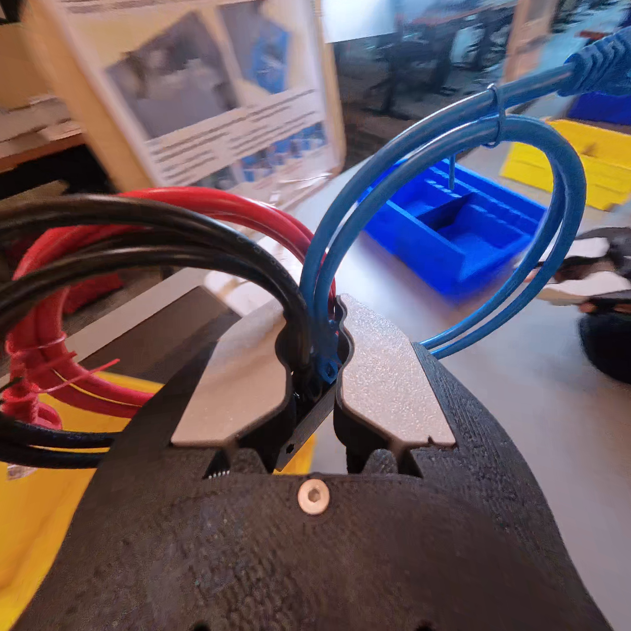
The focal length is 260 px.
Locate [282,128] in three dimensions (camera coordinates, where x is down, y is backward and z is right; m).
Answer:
(-0.250, -0.353, -0.044)

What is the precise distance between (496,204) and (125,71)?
1.930 ft

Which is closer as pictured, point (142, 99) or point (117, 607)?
point (117, 607)

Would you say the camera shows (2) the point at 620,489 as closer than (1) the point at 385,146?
No

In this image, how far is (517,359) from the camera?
40.2 cm

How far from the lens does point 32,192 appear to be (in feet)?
6.838

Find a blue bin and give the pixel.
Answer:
(454, 239)

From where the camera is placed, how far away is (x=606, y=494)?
0.985ft

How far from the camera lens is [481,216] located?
0.545 meters

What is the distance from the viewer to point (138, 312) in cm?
47.5

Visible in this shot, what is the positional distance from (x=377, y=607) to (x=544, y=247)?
0.171m

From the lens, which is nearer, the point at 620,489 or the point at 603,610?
the point at 603,610

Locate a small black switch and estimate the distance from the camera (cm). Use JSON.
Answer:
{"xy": [307, 423], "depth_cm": 14.3}

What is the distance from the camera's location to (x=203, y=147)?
0.949 ft

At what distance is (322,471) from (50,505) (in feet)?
1.000

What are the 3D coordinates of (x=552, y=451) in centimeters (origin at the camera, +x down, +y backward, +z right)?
(16.8, -32.7, 29.3)

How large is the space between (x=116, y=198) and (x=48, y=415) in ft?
0.338

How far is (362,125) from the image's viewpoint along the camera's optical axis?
2.872 meters

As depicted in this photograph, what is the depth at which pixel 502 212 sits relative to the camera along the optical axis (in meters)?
0.512
